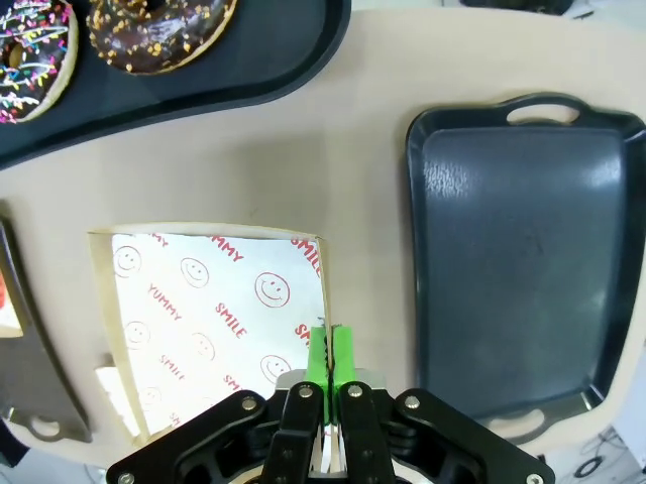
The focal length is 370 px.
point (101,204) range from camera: 34.4cm.
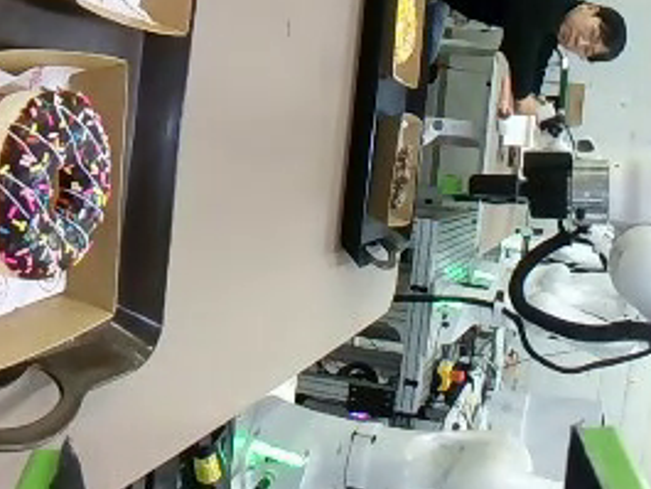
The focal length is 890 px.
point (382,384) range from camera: 285.5cm.
